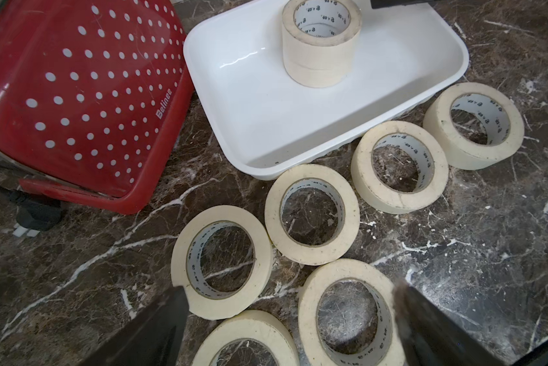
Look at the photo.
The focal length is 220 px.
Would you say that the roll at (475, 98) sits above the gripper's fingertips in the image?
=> yes
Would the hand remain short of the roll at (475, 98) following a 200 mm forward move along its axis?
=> yes
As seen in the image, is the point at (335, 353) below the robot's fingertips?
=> yes
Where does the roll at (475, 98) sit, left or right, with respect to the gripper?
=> right
